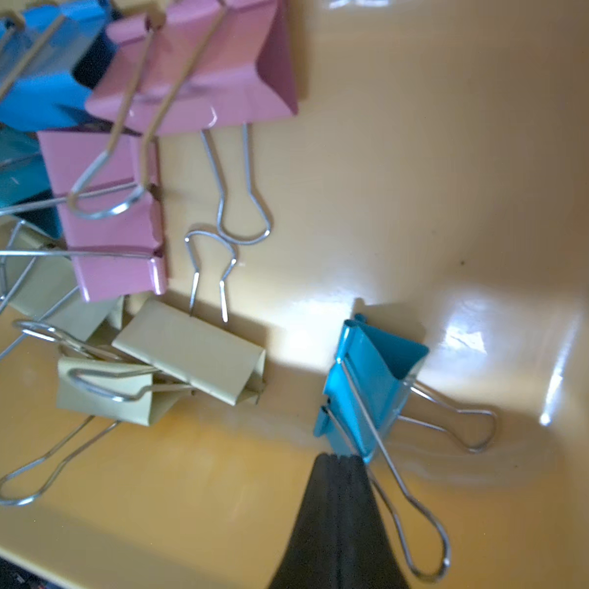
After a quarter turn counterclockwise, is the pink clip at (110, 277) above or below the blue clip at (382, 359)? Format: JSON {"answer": "below"}
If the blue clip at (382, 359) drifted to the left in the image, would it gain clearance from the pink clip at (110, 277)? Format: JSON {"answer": "no"}
